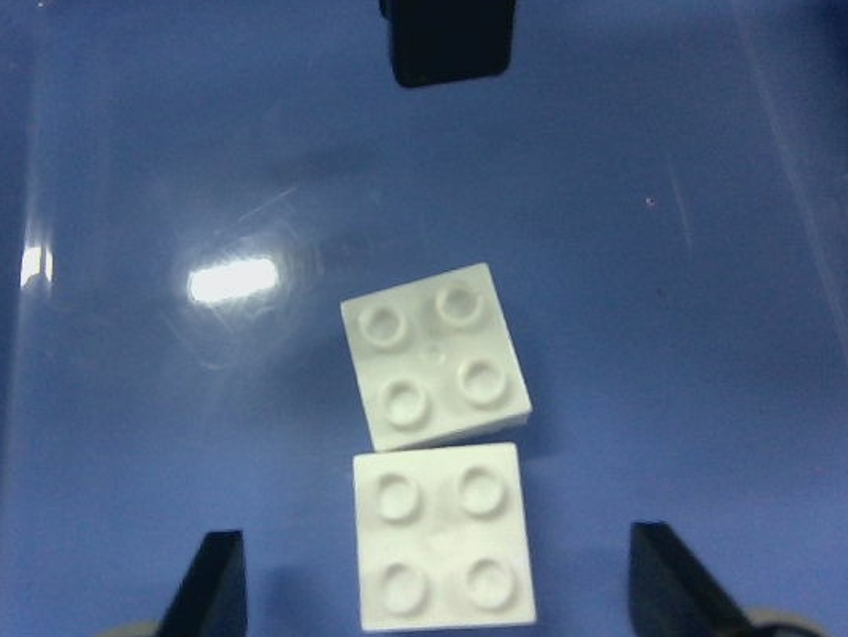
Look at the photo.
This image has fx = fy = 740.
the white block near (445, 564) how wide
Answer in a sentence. The white block near (445, 564) is approximately 3.1 cm in width.
